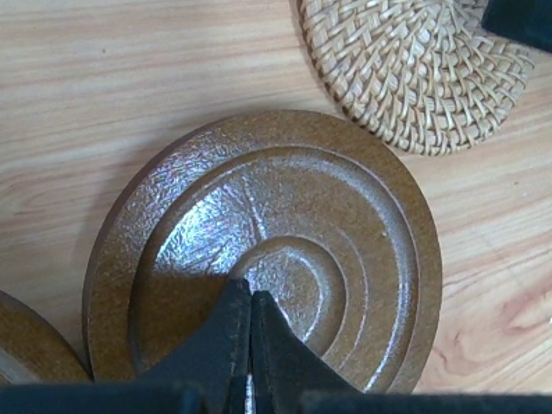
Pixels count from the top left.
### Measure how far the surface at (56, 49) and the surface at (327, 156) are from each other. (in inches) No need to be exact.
Looks like 3 inches.

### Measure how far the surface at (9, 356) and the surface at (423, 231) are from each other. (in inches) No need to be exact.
Looks like 5 inches.

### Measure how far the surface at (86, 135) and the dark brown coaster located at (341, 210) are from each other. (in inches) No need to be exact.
Looks like 3 inches.

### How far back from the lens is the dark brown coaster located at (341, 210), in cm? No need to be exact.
The depth is 15 centimeters.

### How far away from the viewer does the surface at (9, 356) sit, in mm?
Roughly 118 millimeters.

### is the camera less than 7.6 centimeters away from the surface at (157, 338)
no

